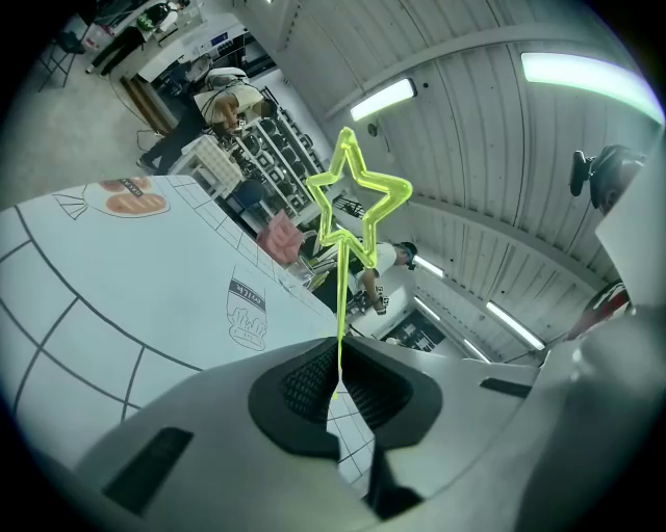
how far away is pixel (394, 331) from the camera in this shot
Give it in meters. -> About 5.061 m.
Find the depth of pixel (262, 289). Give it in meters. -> About 0.350 m.
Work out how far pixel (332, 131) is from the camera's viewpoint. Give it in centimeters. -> About 296.5 cm.
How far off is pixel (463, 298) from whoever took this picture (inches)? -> About 114.5 in.
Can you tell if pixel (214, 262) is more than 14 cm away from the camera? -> Yes.
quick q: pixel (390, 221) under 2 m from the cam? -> No.
